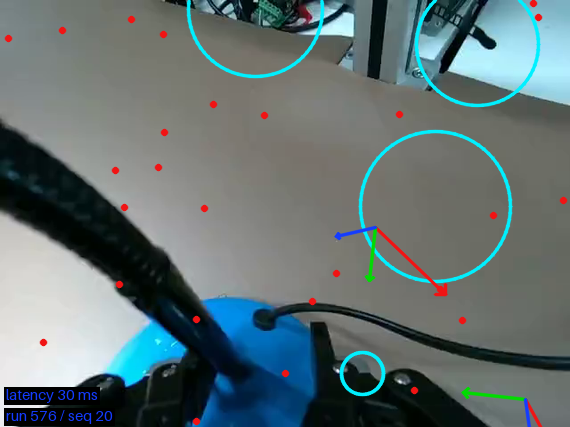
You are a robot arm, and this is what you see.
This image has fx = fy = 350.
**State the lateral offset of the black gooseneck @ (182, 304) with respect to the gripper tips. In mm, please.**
14 mm left

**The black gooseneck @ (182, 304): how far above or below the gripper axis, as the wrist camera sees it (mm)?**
44 mm up

